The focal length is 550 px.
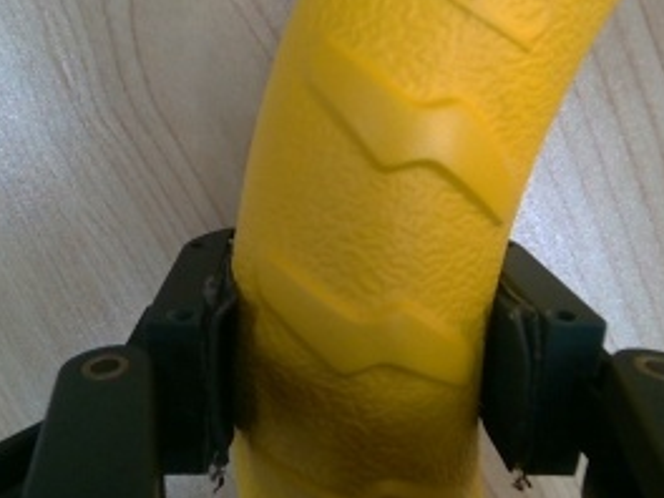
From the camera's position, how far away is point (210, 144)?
0.336ft

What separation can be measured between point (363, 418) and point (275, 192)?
31 mm

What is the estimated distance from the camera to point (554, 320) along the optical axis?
0.072 metres

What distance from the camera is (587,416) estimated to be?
0.075m

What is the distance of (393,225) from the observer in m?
0.065

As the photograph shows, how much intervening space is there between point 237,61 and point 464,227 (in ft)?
0.186

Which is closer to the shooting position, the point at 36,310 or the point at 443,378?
the point at 443,378

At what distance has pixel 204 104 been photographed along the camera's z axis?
0.101m

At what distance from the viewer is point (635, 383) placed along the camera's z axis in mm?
68

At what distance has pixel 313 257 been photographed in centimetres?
6.8

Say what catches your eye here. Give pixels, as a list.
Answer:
- yellow ring (398,192)

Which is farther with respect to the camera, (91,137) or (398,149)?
(91,137)

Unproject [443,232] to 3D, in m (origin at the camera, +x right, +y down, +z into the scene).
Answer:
(0.013, -0.002, 0.067)

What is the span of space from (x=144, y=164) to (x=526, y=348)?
0.074 meters

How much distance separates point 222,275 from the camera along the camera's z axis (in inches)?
3.17

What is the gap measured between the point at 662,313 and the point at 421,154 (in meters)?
0.082

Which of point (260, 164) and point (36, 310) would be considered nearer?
point (260, 164)

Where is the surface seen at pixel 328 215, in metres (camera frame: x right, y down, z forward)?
(-0.001, -0.004, 0.067)
